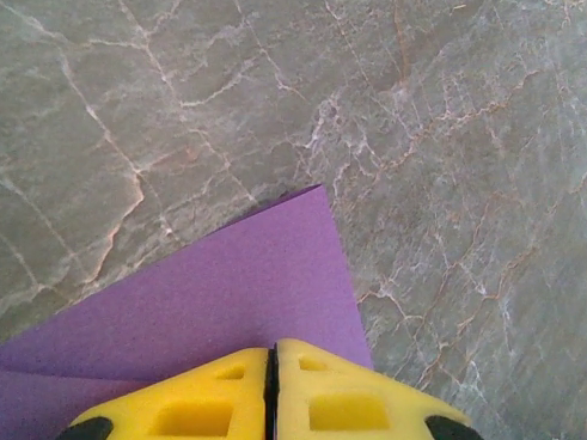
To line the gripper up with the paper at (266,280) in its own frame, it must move 0.014 m up.
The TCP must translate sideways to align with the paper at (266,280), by 0.001 m to the left.
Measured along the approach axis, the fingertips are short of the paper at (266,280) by 0.010 m.
